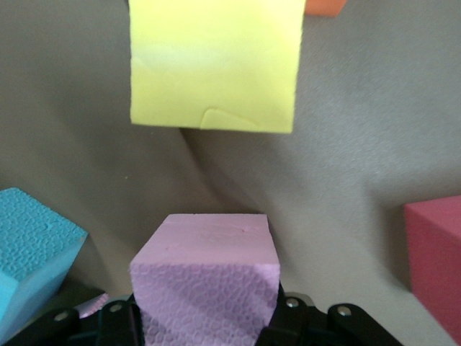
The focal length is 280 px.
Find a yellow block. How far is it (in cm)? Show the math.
Pixel: (215, 63)
Opposite edges: (131, 66), (297, 66)
Size in the image = 297 - 131 = 166 px
Real size: about 6.1 cm
Depth = focal length * real size / size in the image = 280 * 6.1 / 166 = 10.3 cm
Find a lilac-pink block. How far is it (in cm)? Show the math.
Pixel: (205, 274)
Opposite edges: (132, 280), (279, 280)
Size in the image = 279 - 132 = 147 px
Real size: about 5.9 cm
Depth = focal length * real size / size in the image = 280 * 5.9 / 147 = 11.2 cm
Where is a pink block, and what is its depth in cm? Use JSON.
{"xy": [433, 220], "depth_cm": 13.6}
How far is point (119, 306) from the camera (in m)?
0.115
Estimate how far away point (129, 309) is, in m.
0.113
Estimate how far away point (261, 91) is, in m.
0.100
